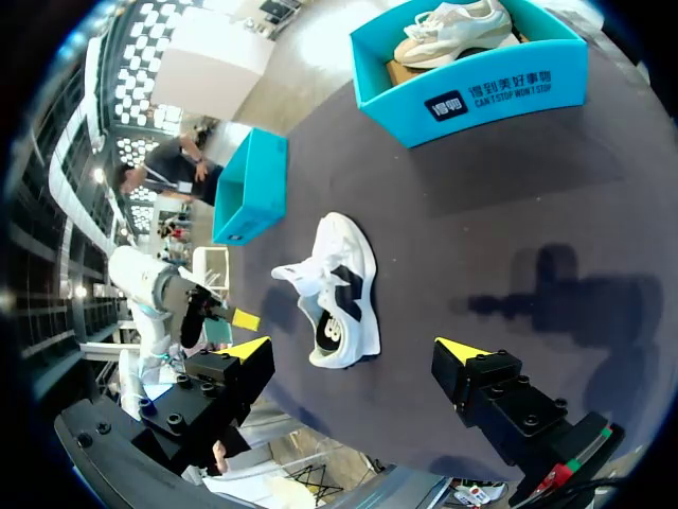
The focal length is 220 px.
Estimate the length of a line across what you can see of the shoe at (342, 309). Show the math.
True size ~ 22.5 cm
Edge pixels: (313, 244), (363, 356)
Size in the image = sqrt((363 - 313)**2 + (356 - 244)**2) = 123 px
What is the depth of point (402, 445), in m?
0.33
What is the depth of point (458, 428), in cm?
27.0
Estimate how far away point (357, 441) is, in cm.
41.0
